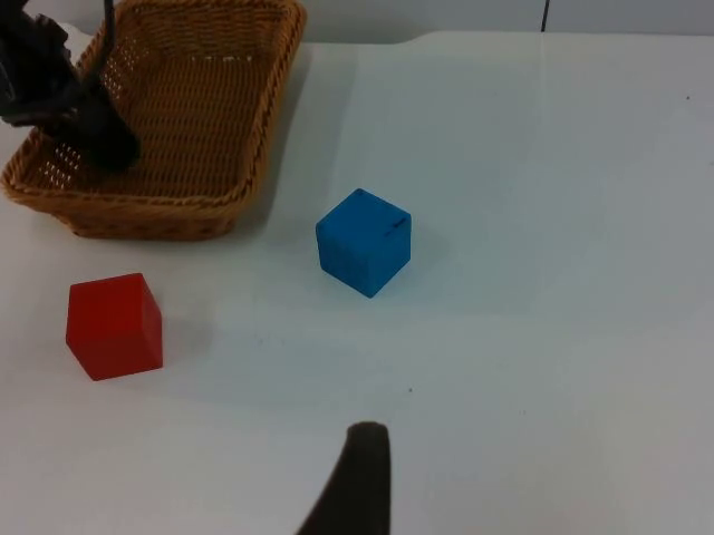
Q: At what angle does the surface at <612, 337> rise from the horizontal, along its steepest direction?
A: 0 degrees.
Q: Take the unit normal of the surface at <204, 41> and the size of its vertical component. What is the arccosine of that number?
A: 82 degrees.
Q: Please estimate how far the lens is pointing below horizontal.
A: 49 degrees.
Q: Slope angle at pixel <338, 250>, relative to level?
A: 89 degrees.
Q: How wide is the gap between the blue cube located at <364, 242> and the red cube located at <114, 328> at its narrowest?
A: 4.7 inches.
